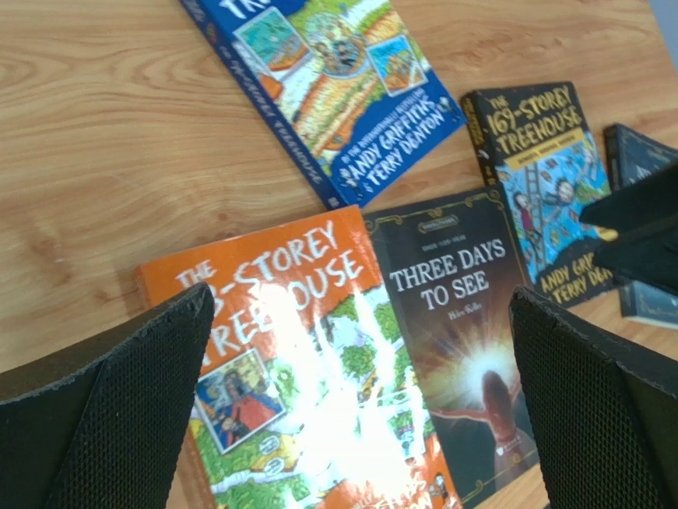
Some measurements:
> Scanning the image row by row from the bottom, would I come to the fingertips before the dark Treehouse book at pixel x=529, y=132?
Yes.
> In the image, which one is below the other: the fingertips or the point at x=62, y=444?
The point at x=62, y=444.
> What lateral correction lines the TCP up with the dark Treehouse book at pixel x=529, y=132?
Right by 14.6 cm.
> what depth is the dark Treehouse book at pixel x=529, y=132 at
44.4 cm.
